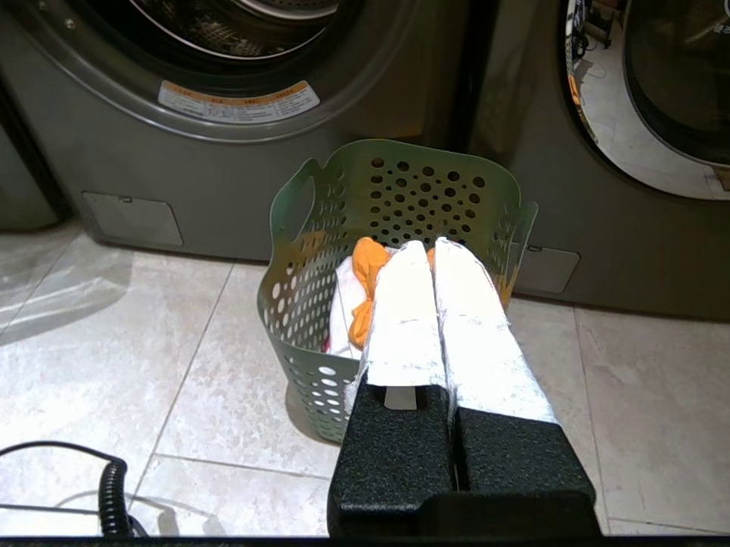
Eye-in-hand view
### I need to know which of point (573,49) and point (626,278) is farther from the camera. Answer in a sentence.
Comparing point (573,49) with point (626,278), the object at greater depth is point (626,278).

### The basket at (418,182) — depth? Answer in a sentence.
The basket at (418,182) is at a depth of 30.0 inches.

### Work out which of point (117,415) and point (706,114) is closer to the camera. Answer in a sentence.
In the depth comparison of point (117,415) and point (706,114), the closer one is point (706,114).

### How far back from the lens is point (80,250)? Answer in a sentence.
Point (80,250) has a depth from the camera of 38.6 inches.

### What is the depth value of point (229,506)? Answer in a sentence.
From where the picture was taken, point (229,506) is about 26.8 inches away.

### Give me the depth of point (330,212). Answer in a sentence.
Looking through the camera, point (330,212) is about 28.9 inches away.

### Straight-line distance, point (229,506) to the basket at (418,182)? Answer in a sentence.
The direct distance between point (229,506) and the basket at (418,182) works out to 21.3 inches.

